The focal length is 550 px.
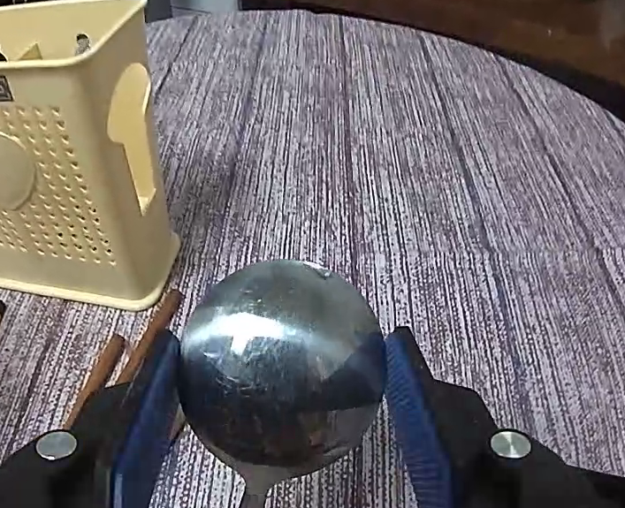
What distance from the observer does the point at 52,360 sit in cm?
26.4

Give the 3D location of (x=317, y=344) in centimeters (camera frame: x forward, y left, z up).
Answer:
(11.4, -0.1, -1.9)

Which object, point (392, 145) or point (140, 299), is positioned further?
point (392, 145)

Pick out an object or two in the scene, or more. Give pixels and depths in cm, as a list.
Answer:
- round table (503, 199): 35.3 cm
- metal spoon (281, 367): 11.2 cm

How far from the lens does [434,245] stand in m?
0.32

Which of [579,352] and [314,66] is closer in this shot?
[579,352]

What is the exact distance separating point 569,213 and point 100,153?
11.65 inches

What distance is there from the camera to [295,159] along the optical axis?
0.38m

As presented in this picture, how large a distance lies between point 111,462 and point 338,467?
0.17m

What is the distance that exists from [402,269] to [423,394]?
0.702 ft

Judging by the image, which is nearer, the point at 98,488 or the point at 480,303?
the point at 98,488

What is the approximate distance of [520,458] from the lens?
78mm

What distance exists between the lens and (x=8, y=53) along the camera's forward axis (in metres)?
0.25

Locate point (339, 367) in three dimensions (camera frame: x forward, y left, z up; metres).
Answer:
(0.115, -0.006, -0.024)

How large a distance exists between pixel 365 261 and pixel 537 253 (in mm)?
107

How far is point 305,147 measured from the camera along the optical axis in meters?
0.39

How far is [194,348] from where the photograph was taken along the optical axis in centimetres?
11.6

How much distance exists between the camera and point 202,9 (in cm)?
90.0
